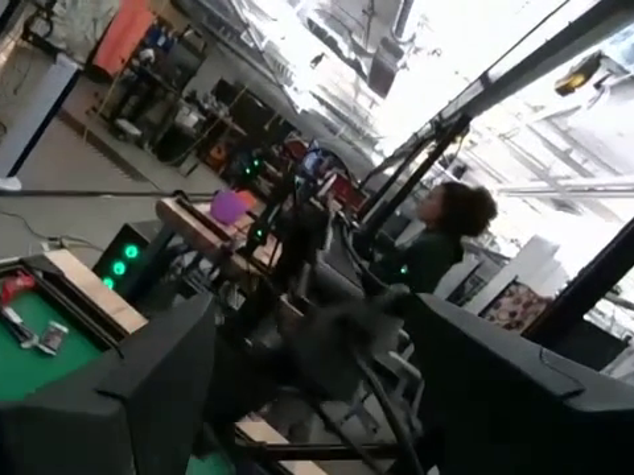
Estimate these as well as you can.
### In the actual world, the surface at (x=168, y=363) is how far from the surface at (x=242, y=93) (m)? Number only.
5.51

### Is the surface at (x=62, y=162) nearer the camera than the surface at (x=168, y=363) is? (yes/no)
No.

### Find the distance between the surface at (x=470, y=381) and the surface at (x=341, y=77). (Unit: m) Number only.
5.35

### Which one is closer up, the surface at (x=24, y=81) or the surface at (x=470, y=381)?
surface at (x=470, y=381)

